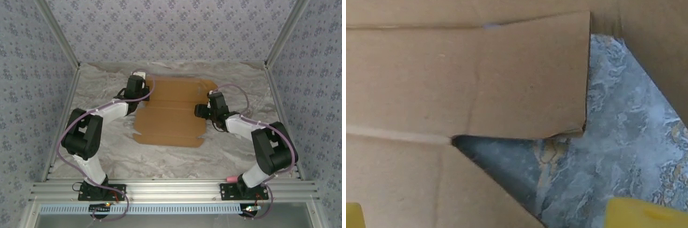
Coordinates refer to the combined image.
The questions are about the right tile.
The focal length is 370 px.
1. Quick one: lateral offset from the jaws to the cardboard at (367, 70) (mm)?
That's 55 mm left.
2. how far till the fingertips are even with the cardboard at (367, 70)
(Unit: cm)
Estimated 9.3 cm.
